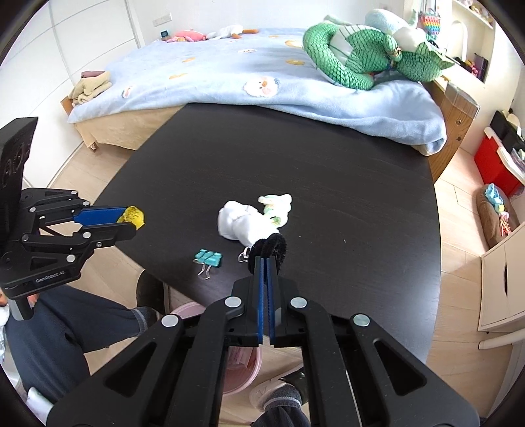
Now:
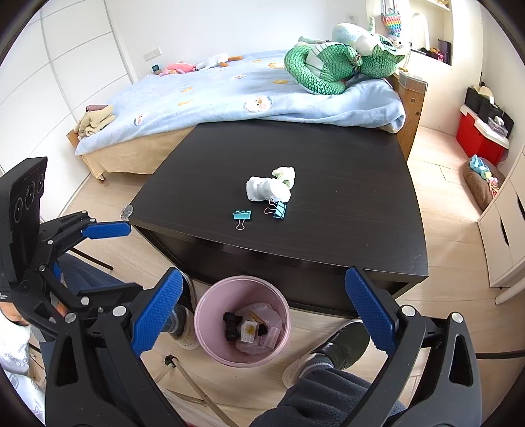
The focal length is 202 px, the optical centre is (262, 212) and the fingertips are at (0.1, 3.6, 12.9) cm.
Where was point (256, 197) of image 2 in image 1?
[229, 236]
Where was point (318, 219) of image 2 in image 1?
[311, 283]
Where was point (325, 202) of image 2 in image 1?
[325, 256]
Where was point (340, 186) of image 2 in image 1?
[351, 230]
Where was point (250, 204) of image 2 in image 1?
[223, 241]
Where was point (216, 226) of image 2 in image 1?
[174, 265]
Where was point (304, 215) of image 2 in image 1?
[293, 275]
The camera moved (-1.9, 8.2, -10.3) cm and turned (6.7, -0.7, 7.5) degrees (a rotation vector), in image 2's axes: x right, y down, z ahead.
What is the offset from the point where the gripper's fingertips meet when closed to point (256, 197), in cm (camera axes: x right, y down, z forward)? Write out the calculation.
Match in image 1: (229, 236)
Lens distortion: small
Corrected for the turn = (229, 236) rotated by (-6.7, 0.7, -7.5) degrees = (236, 264)
Disparity in y = 264 - 197 = 67 px
Pixels from centre = 264 - 212 = 52 px
Depth = (focal length * move down - pixels from centre * move ahead) / disparity = (202 * 8.2 - 52 * (-10.3)) / 67 = (1656.4 - (-535.6)) / 67 = 2192 / 67 = 32.7 cm
Right of the camera = (x - centre x) * depth / focal length = (256 - 262) * 32.7 / 202 = -1.0 cm
Down from the camera = (y - centre y) * depth / focal length = (197 - 212) * 32.7 / 202 = -2.4 cm
Offset = (right, down, depth) - fingertips = (-1.0, -2.4, 32.7) - (0.1, 3.6, 12.9) = (-1.1, -6.0, 19.8) cm
Between the fingers? no
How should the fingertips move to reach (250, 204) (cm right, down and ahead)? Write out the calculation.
Match in image 1: (223, 241)
Lens distortion: small
Corrected for the turn = (223, 241) rotated by (-6.7, 0.7, -7.5) degrees = (230, 270)
Disparity in y = 270 - 204 = 66 px
Pixels from centre = 270 - 212 = 58 px
Depth = (focal length * move down - pixels from centre * move ahead) / disparity = (202 * 8.2 - 58 * (-10.3)) / 66 = (1656.4 - (-597.4)) / 66 = 2253.8 / 66 = 34.1 cm
Right of the camera = (x - centre x) * depth / focal length = (250 - 262) * 34.1 / 202 = -2.0 cm
Down from the camera = (y - centre y) * depth / focal length = (204 - 212) * 34.1 / 202 = -1.4 cm
Offset = (right, down, depth) - fingertips = (-2.0, -1.4, 34.1) - (0.1, 3.6, 12.9) = (-2.1, -5.0, 21.2) cm
Between the fingers? no
